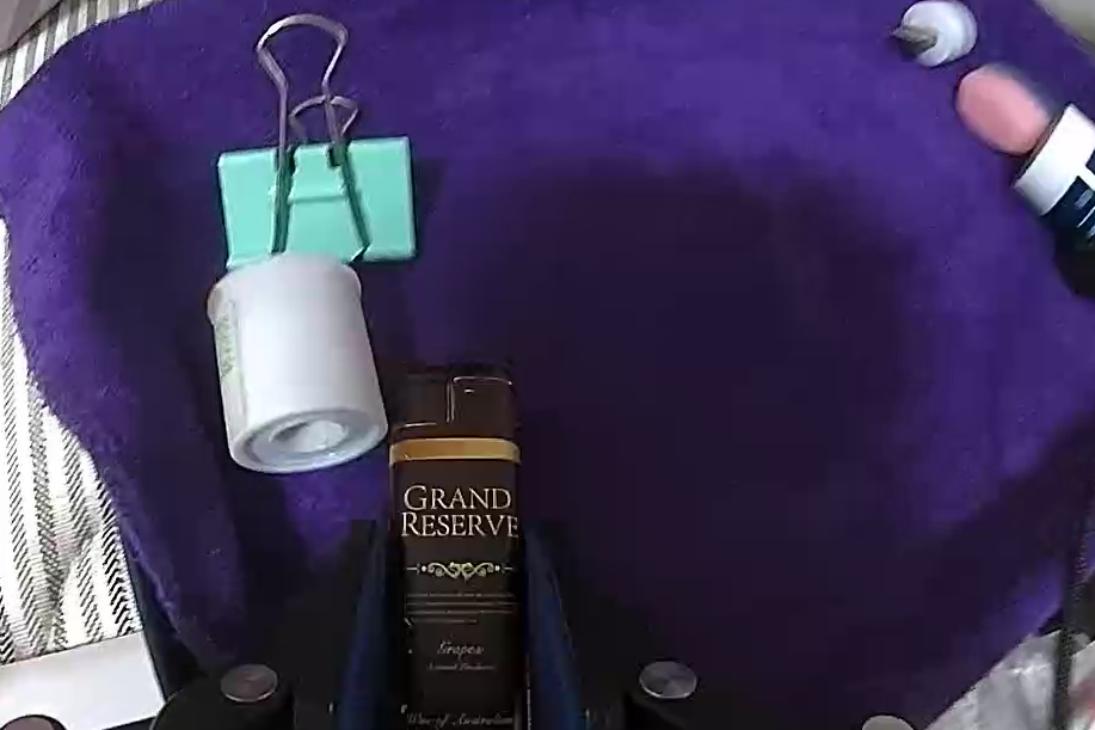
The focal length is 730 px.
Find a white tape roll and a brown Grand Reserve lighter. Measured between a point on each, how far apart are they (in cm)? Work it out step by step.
White tape roll: at (301, 396), depth ≈ 11.9 cm
Brown Grand Reserve lighter: at (454, 434), depth ≈ 12.8 cm
Gap in the image plane ≈ 2.6 cm
Depth gap = 12.8 − 11.9 = 0.9 cm
Straight-line distance = √(gap in the image plane² + depth gap²) = √(2.6² + 0.9²) = 2.8 cm
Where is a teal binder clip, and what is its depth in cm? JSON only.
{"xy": [334, 196], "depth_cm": 15.4}
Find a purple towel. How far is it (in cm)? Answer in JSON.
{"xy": [819, 396], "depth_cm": 14.8}
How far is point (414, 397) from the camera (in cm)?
13.2
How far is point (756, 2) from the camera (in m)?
0.212
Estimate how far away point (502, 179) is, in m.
0.175
